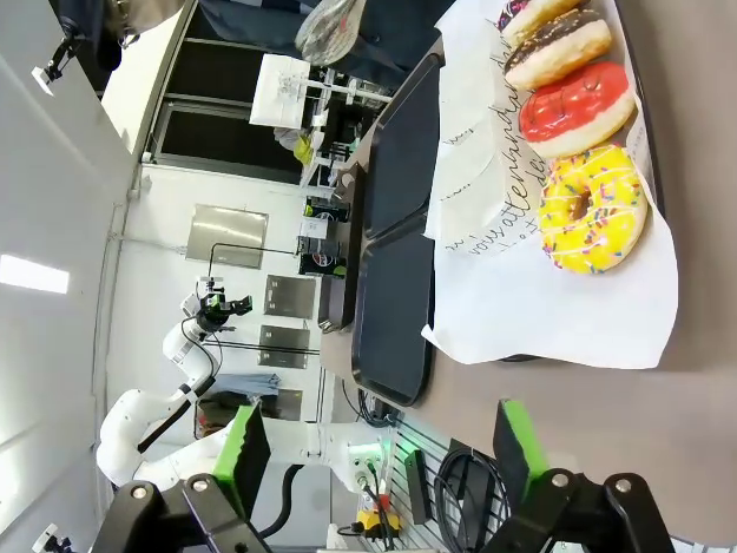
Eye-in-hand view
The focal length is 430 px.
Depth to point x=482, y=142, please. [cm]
Approx. 33 centimetres
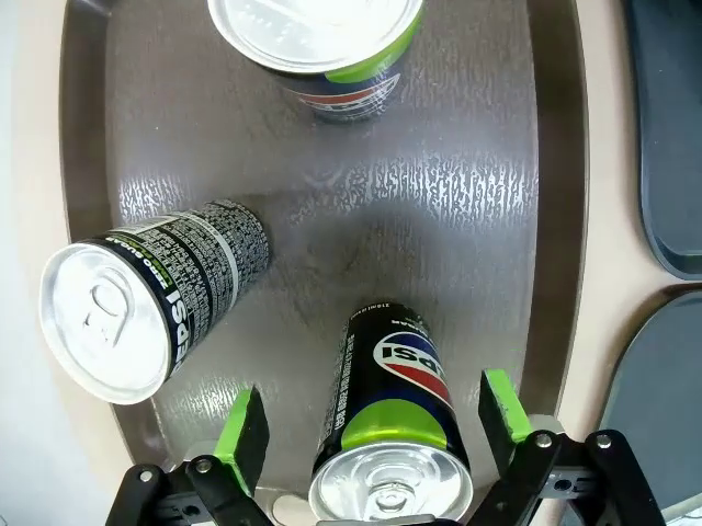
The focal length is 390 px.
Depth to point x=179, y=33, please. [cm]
Approx. 17 centimetres
